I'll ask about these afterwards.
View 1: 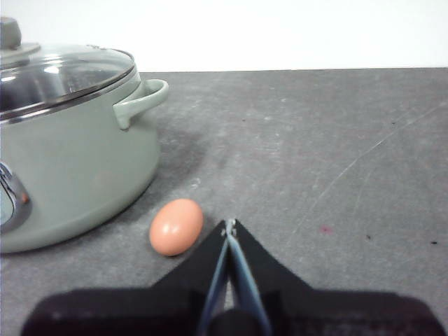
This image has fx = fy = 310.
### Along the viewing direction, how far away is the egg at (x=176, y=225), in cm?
27.6

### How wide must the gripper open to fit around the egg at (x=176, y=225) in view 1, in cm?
5.7

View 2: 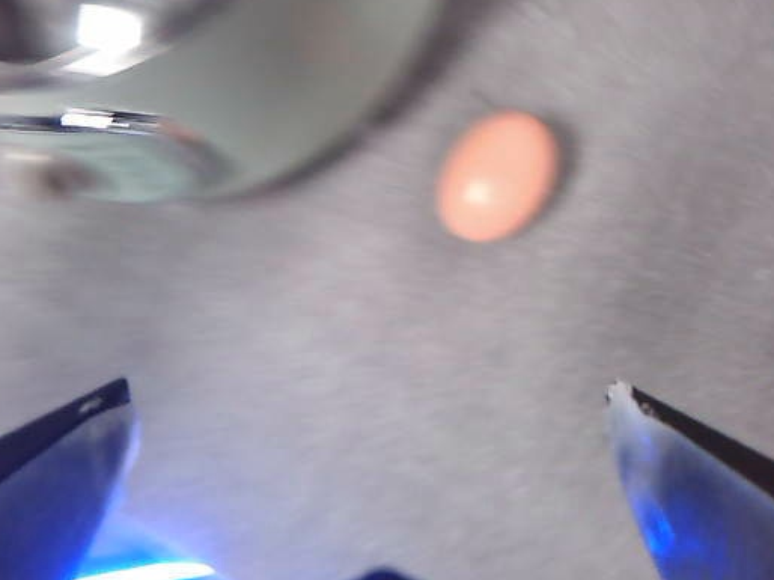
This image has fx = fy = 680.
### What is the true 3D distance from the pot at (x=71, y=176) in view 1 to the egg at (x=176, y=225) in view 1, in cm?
9.8

